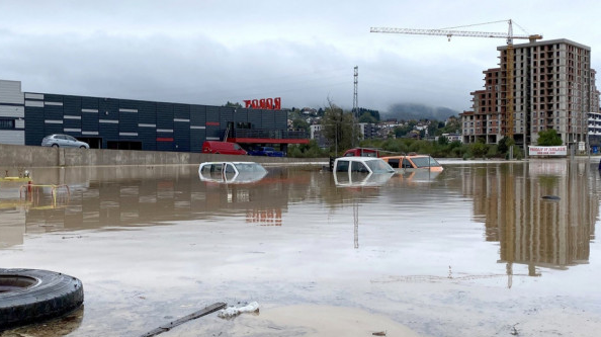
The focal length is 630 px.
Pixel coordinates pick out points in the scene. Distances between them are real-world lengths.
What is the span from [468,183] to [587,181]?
638 centimetres

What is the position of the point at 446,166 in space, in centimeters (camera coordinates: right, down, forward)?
(1320, -18, 5651)

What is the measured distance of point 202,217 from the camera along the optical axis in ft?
45.6

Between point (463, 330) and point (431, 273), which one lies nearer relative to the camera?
point (463, 330)

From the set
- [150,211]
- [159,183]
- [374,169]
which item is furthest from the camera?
[374,169]

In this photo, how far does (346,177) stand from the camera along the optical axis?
33042mm

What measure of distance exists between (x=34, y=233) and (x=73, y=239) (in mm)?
1251

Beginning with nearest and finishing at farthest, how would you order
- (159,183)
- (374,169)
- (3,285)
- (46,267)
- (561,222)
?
(3,285), (46,267), (561,222), (159,183), (374,169)

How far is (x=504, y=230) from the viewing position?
11.2 metres

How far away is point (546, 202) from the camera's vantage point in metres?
17.0

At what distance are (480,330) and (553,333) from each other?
583mm

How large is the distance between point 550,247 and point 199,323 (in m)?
5.89

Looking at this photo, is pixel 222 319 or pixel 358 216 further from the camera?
pixel 358 216

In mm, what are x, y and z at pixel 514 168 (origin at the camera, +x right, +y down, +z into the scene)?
(17995, 1, 52488)

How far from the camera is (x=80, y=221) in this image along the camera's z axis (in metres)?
13.2

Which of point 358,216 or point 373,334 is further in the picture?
point 358,216

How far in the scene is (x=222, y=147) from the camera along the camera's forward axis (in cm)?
7897

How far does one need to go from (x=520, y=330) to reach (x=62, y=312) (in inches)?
157

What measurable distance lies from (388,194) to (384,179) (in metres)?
10.1

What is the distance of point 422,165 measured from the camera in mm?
41414

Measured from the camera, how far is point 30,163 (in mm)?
49907

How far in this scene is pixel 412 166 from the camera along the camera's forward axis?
39.6 metres

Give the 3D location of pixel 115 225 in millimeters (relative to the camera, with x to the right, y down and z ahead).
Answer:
(-3646, 1120, 12512)
